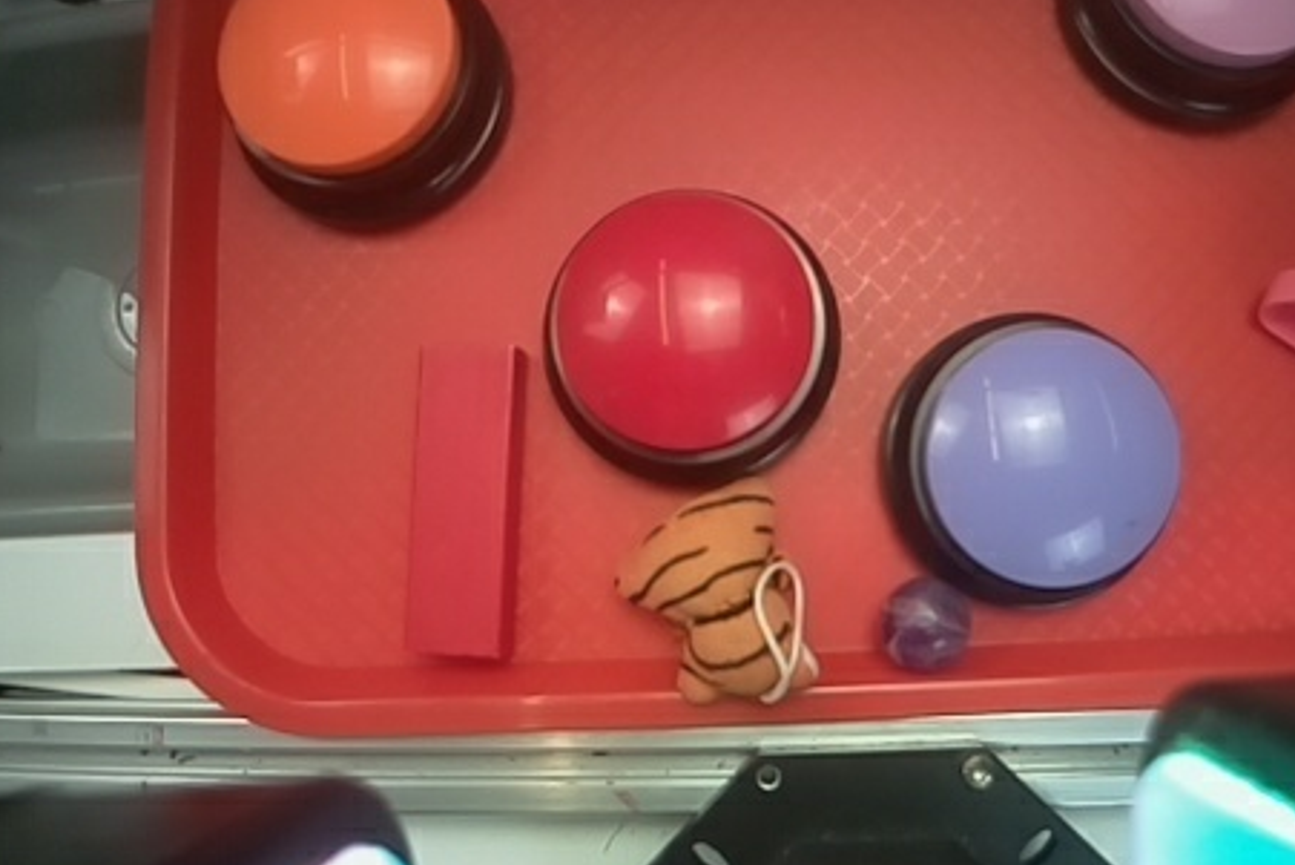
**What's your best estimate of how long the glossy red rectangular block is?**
~88 mm

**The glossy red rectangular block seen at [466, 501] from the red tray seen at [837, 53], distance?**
~177 mm

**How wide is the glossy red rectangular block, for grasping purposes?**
~29 mm

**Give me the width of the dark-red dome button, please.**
~77 mm

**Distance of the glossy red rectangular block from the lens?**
~270 mm

